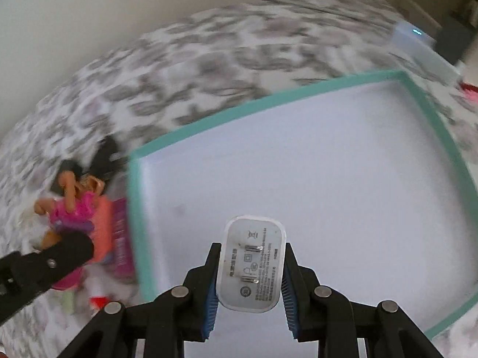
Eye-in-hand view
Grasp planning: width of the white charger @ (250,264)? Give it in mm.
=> around 27 mm
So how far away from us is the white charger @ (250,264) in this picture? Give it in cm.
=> around 9.0 cm
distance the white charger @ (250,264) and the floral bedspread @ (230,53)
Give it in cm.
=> around 24.8 cm
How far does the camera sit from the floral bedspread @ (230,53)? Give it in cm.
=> around 23.9 cm
